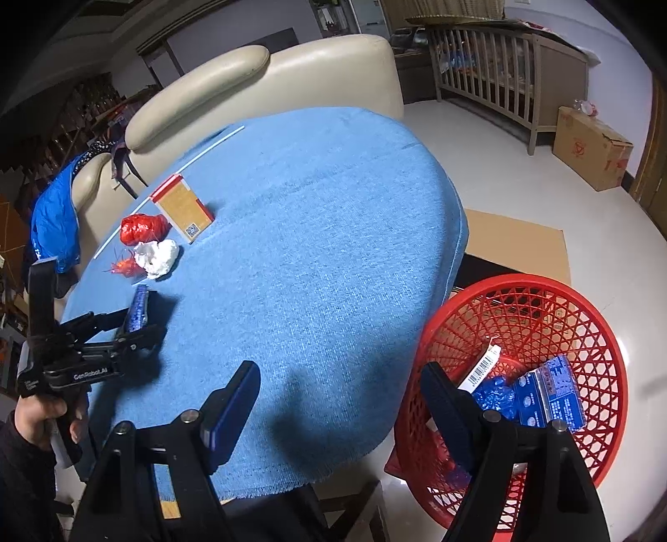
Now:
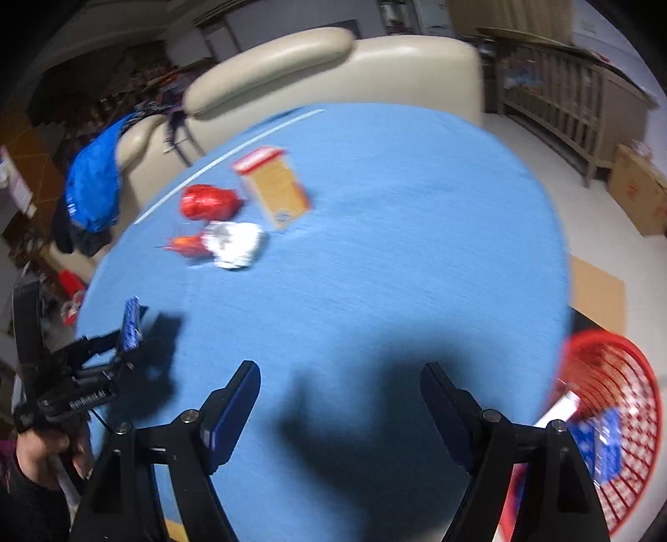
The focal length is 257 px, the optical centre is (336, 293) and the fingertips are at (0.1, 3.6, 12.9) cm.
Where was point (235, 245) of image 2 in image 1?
[158, 259]
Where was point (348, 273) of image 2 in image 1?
[234, 263]
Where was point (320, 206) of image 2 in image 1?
[221, 214]
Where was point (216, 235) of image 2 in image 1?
[143, 253]
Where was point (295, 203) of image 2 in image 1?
[201, 216]
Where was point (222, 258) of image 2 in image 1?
[150, 271]
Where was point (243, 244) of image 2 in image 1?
[162, 257]
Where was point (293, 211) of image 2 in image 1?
[201, 223]
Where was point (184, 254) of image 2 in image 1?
[126, 275]
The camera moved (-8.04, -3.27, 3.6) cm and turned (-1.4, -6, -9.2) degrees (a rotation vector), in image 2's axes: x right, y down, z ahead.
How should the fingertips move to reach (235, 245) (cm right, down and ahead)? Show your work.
In image 1: (158, 259)
Lens distortion: too large to triangulate
Depth by eye: about 23.9 cm
Right of the camera: about -10.1 cm
Down from the camera: about -4.8 cm
Offset = (right, down, depth) - fingertips = (-10.1, -4.8, 23.9) - (0.1, 3.6, 12.9) = (-10.2, -8.4, 11.0) cm
If I closed now, would that point be between the fingertips? no
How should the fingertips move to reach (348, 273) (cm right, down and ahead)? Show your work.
In image 1: (234, 263)
Lens distortion: too large to triangulate
Depth by eye: about 21.2 cm
Right of the camera = (x - centre x) * depth / focal length = (348 - 336) * 21.2 / 257 = 1.0 cm
Down from the camera = (y - centre y) * depth / focal length = (273 - 293) * 21.2 / 257 = -1.6 cm
Offset = (right, down, depth) - fingertips = (1.0, -1.6, 21.2) - (0.1, 3.6, 12.9) = (0.9, -5.2, 8.3) cm
If I closed now, would that point be between the fingertips? no
